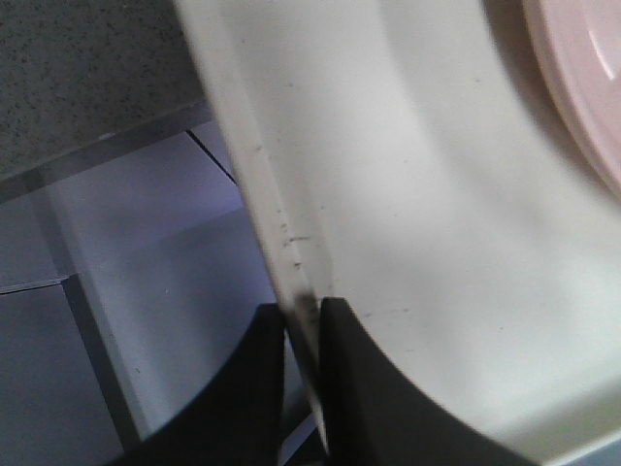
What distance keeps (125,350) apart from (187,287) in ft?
0.626

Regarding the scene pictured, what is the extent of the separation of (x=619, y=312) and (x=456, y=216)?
0.197ft

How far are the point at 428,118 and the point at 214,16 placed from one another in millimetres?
63

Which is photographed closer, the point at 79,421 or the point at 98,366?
the point at 79,421

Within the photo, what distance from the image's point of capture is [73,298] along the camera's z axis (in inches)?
39.53

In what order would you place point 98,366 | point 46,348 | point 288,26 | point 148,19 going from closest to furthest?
1. point 288,26
2. point 148,19
3. point 46,348
4. point 98,366

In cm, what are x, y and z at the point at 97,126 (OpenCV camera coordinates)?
(-11.9, -5.0, 28.4)

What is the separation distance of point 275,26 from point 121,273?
0.992 m

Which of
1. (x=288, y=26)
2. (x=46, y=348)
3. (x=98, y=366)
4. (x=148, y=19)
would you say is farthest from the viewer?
(x=98, y=366)

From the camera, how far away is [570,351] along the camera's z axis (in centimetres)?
14.2

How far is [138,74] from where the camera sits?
286 mm

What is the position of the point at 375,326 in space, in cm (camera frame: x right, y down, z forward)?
(2.1, 3.2, 13.3)

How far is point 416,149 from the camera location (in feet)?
0.435

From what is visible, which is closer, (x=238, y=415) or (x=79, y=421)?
(x=238, y=415)

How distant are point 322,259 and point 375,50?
0.058 metres

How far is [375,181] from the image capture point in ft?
0.430

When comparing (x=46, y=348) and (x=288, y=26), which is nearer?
(x=288, y=26)

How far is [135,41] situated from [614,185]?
258 mm

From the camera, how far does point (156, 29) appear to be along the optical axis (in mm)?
287

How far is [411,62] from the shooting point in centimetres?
13.1

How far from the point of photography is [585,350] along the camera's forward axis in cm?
14.3

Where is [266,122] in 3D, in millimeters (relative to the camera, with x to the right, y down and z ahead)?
(-9, -23, 127)

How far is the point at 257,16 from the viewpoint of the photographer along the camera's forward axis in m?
0.123
